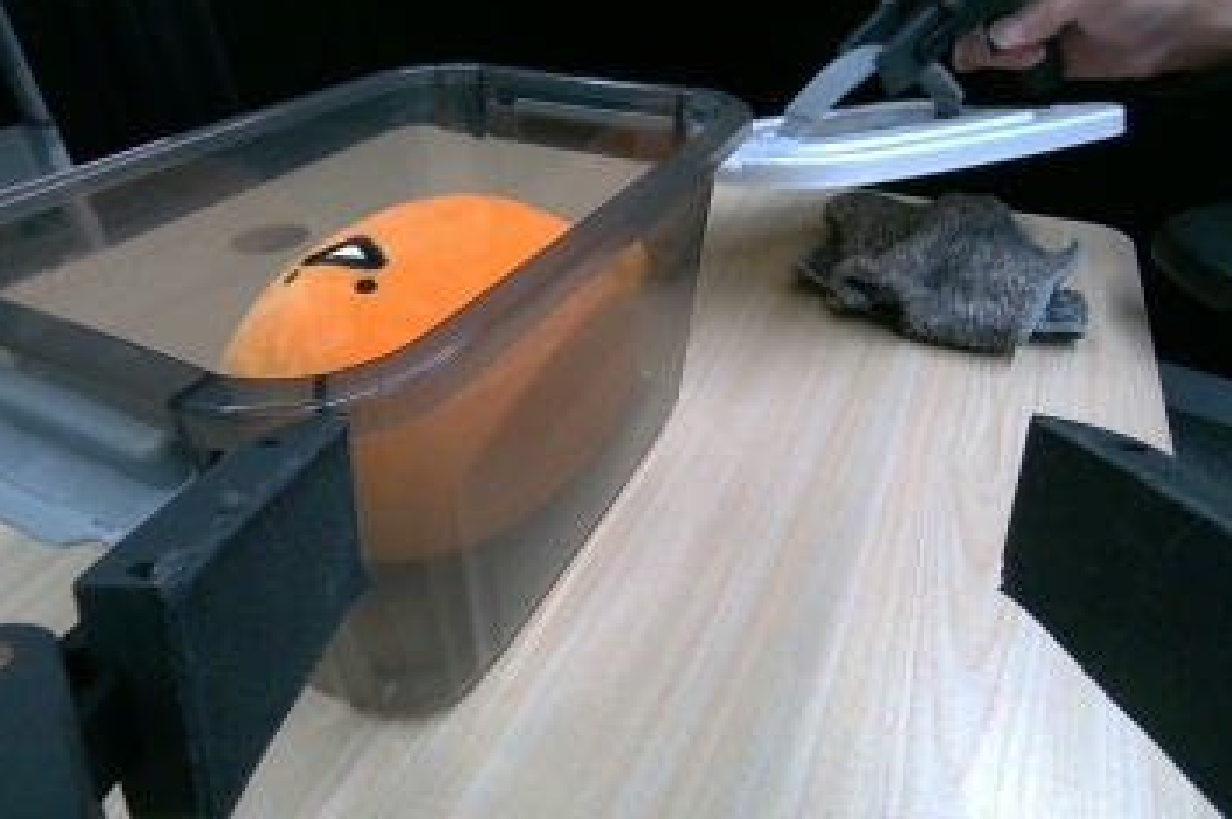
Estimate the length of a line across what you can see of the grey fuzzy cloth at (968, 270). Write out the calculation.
Actual size ~ 13.1 cm
Opposite edges: (820, 246), (1065, 287)
Apparent size = sqrt((1065 - 820)**2 + (287 - 246)**2) = 248 px
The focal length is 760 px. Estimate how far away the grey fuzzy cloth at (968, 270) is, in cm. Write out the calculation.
Depth = focal length * actual size / apparent size = 760 * 13.1 / 248 = 40.1 cm
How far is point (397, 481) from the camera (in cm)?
16.2
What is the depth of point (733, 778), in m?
0.206
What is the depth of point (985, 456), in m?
0.313
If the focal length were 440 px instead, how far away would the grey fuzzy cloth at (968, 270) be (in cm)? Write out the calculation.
Depth = focal length * actual size / apparent size = 440 * 13.1 / 248 = 23.2 cm
